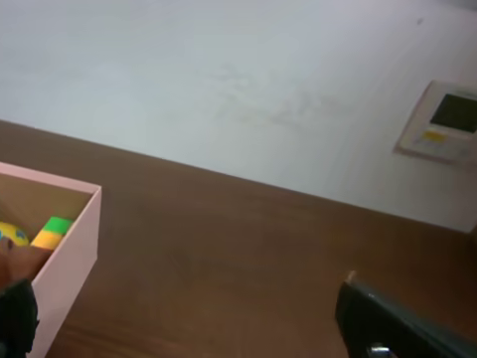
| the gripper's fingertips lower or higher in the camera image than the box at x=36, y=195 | lower |
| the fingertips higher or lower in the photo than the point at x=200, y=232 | lower |
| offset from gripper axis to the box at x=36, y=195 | 170 mm left / 92 mm down |
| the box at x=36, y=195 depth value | 350 mm |
